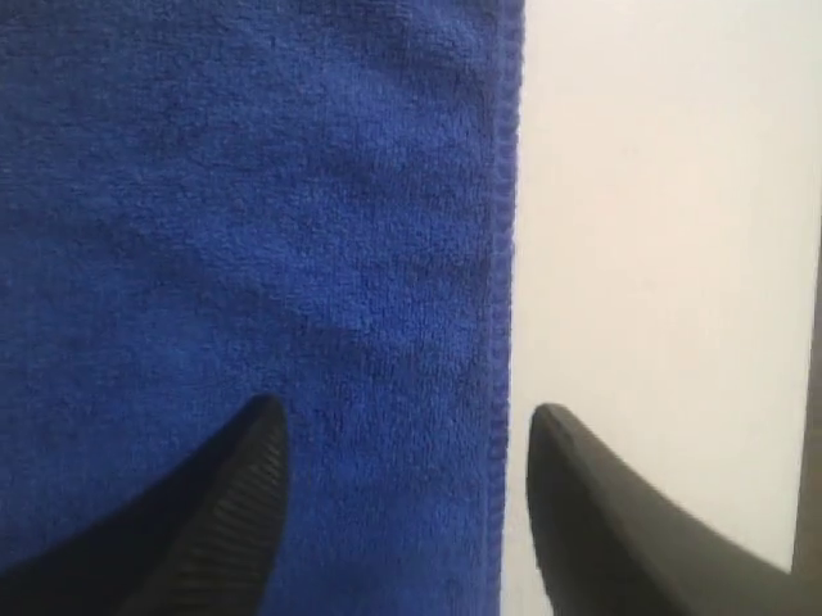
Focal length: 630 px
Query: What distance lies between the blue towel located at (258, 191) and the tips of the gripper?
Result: 6.9 centimetres.
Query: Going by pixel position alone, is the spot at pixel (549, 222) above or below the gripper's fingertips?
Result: Above.
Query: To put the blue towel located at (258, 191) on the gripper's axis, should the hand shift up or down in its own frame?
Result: Up.
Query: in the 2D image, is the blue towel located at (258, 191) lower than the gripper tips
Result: No.
